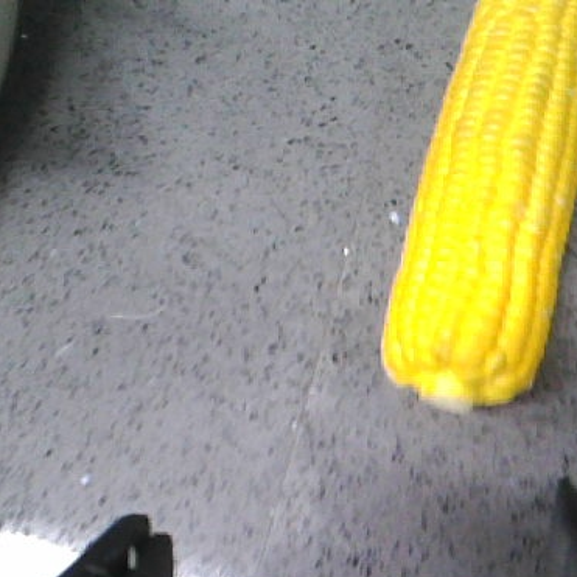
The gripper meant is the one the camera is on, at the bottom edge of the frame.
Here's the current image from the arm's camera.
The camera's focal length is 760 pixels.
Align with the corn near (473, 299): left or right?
right
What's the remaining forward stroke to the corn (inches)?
approx. 4.3 in
